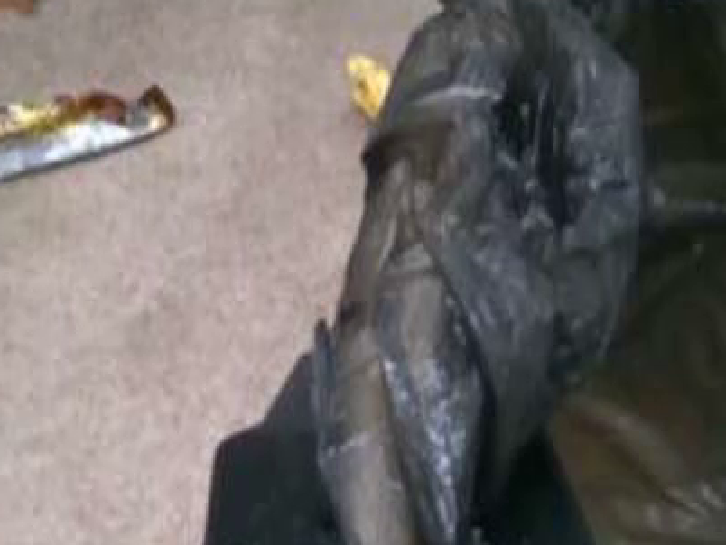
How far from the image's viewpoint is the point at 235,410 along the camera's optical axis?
2.273 ft

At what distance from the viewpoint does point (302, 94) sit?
37.86 inches

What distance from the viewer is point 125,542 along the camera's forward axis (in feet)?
2.02

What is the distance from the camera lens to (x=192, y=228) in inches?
32.34

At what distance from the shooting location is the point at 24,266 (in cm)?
77.9

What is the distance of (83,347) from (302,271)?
198 millimetres

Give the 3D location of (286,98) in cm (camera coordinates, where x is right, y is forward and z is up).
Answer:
(-8.4, 95.6, 13.6)

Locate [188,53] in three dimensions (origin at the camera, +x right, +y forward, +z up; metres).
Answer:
(-0.197, 1.000, 0.182)

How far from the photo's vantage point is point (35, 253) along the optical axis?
79.0 cm

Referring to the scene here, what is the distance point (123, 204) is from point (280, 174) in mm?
154

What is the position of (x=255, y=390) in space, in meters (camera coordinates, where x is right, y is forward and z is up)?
(-0.088, 0.708, -0.073)

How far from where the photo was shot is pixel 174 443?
670 mm

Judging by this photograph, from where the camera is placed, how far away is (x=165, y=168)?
87.5cm

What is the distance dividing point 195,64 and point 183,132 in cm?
10.3

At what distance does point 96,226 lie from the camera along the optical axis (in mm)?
816
